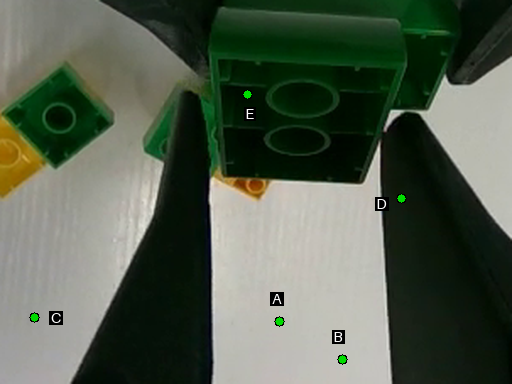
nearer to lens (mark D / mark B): mark D
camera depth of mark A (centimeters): 37.6
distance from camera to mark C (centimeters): 34.8
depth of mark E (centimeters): 12.6
